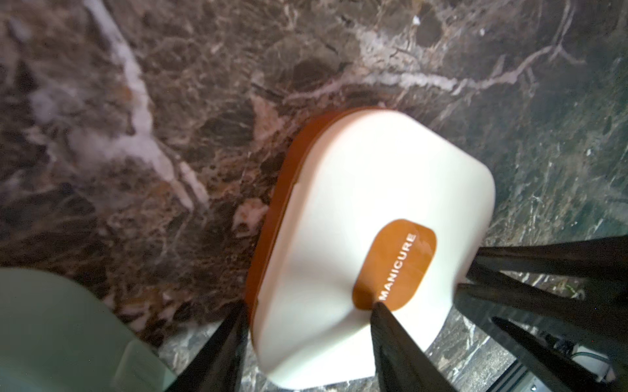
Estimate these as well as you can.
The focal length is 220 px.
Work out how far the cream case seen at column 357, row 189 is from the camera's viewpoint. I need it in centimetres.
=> 7.2 centimetres
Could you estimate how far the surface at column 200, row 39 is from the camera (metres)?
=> 0.068 metres
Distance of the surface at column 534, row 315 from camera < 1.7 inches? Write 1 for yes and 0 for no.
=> 0
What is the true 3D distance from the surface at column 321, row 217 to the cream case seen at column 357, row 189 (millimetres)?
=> 15 millimetres
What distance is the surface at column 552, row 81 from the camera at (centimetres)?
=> 15.0 centimetres
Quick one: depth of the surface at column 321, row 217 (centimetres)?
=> 7.0 centimetres
